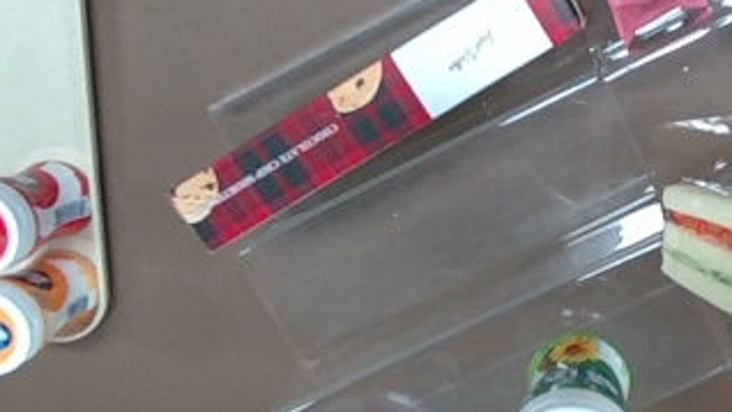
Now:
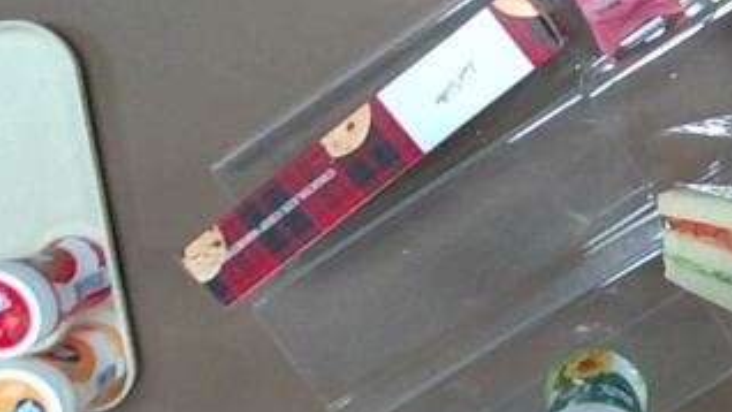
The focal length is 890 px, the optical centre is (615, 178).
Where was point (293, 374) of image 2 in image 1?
[267, 325]
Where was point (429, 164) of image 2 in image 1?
[433, 130]
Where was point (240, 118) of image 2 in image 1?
[243, 61]
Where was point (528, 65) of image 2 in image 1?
[547, 42]
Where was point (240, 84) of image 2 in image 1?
[247, 26]
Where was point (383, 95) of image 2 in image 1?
[396, 55]
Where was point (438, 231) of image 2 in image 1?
[431, 198]
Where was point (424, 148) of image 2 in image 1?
[432, 113]
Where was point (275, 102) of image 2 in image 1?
[280, 49]
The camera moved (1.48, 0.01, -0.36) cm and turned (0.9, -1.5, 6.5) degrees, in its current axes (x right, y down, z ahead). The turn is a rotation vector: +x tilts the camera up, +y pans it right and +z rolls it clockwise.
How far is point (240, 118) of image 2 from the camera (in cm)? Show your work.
Match in image 1: (243, 61)
Lens distortion: small
With the camera's turn undone = (243, 61) rotated by (-0.9, 1.5, -6.5) degrees = (261, 117)
Disparity in x = 261 − 240 = 21 px
Pixels from centre = 261 − 615 = -354 px
Depth = (focal length × move right − pixels from centre × move ahead) ÷ disparity = (890 × 1.48 − (-354) × (-0.36)) ÷ 21 = (1317.2 − 127.44) ÷ 21 = 1189.76 ÷ 21 = 56.7 cm
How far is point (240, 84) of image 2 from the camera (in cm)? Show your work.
Match in image 1: (247, 26)
Lens distortion: small
With the camera's turn undone = (247, 26) rotated by (-0.9, 1.5, -6.5) degrees = (261, 83)
Disparity in x = 261 − 240 = 21 px
Pixels from centre = 261 − 615 = -354 px
Depth = (focal length × move right − pixels from centre × move ahead) ÷ disparity = (890 × 1.48 − (-354) × (-0.36)) ÷ 21 = (1317.2 − 127.44) ÷ 21 = 1189.76 ÷ 21 = 56.7 cm
